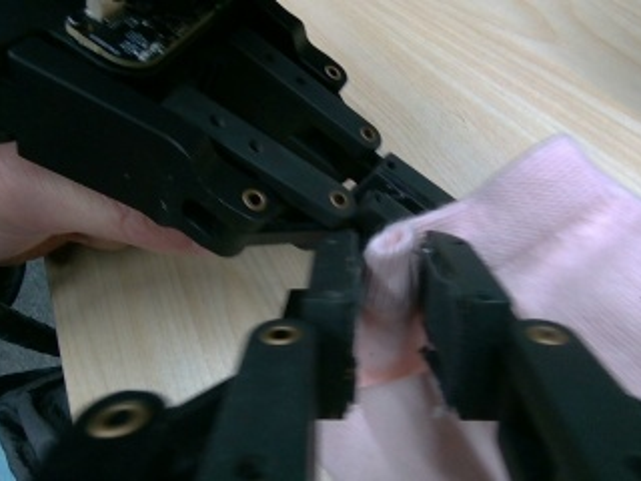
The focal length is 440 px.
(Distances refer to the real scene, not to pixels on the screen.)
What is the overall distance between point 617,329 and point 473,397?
6.8 cm

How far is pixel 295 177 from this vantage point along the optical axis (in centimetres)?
10.3

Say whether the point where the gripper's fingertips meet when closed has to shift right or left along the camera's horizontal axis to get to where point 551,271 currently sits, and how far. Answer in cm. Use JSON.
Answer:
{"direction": "right", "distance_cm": 5.3}

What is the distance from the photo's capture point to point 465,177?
16.0 cm

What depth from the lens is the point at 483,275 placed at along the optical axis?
0.073 meters

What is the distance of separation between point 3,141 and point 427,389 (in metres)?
0.123

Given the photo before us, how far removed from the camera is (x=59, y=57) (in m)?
0.087

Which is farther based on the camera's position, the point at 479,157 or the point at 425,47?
the point at 425,47

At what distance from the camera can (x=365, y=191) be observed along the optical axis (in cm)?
11.9

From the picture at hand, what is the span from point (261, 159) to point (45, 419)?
7.17 inches

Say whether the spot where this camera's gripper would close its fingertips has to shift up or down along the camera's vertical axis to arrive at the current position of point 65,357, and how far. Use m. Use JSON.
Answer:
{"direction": "down", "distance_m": 0.037}

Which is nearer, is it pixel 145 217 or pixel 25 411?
pixel 145 217

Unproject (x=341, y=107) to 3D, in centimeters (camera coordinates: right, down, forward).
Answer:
(0.6, -3.7, 12.1)

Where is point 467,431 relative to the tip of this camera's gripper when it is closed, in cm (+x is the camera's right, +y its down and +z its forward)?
(2.3, 4.6, 0.4)

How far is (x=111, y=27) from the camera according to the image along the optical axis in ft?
0.309

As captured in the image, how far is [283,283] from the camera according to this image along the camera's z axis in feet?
0.519

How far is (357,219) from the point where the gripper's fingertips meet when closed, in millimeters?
14

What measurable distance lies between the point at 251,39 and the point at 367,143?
41 millimetres

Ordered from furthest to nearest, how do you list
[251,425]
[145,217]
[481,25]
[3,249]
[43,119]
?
[481,25]
[3,249]
[145,217]
[43,119]
[251,425]

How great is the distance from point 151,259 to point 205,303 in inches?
1.36

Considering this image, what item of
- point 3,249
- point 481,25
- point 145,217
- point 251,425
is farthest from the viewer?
point 481,25

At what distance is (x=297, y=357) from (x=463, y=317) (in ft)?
0.086

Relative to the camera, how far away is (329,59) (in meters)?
0.128

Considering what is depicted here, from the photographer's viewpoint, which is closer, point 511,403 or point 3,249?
point 511,403

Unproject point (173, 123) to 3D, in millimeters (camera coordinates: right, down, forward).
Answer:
(-29, -24, 90)

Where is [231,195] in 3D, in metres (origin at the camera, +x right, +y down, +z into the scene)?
(-0.019, -0.010, 0.095)

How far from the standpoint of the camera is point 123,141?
3.56 inches
